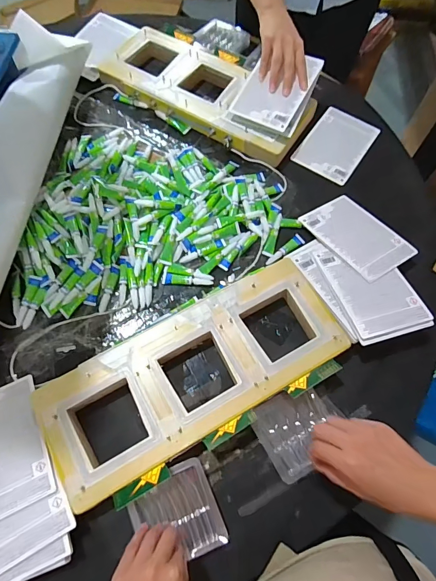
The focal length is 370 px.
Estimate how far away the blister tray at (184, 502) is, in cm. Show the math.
Endpoints: (170, 468), (204, 554)
Actual size ≈ 11.8 cm
Size in pixels = √((204 - 170)² + (554 - 468)²) = 92 px
Distance from the camera = focal length × actual size / size in pixels = 370 × 11.8 / 92 = 47.5 cm
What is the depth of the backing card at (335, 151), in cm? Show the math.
Endpoints: (355, 117), (316, 174)
Actual size ≈ 13.8 cm
Size in pixels = √((355 - 316)² + (174 - 117)²) = 69 px
Distance from the camera = focal length × actual size / size in pixels = 370 × 13.8 / 69 = 74.0 cm
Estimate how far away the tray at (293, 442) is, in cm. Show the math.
Endpoints: (266, 453), (339, 409)
Actual size ≈ 11.6 cm
Size in pixels = √((339 - 266)² + (453 - 409)²) = 85 px
Distance from the camera = focal length × actual size / size in pixels = 370 × 11.6 / 85 = 50.5 cm
